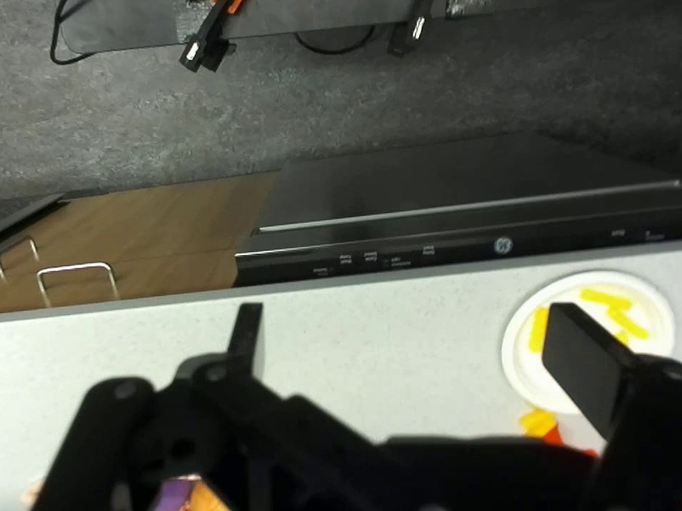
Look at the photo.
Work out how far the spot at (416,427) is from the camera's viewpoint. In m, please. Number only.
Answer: 0.669
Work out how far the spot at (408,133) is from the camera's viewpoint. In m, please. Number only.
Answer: 1.399
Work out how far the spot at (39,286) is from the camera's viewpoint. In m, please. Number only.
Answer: 0.733
